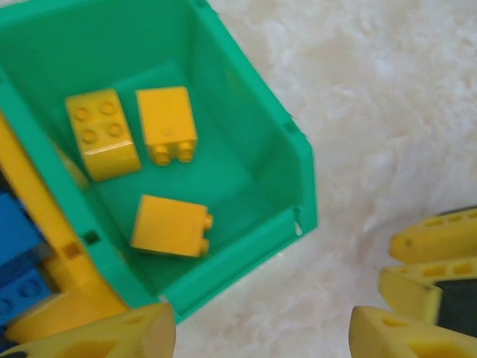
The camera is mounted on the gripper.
Input: If this photo were flipped vertically, which side would the green bin at column 65, row 47 be on, left or right?
Output: left
Input: The blue brick at column 28, row 290 lands on which side, left or right, if the image is flipped side-to-side?
Output: right
Input: If the blue brick at column 28, row 290 were pushed directly toward the centre of the photo, which way would it move in the image, right or left?
Output: right
Input: To push the green bin at column 65, row 47 off the nearer of the photo's left and right edges, which side of it do I poke, left or right?
Output: right
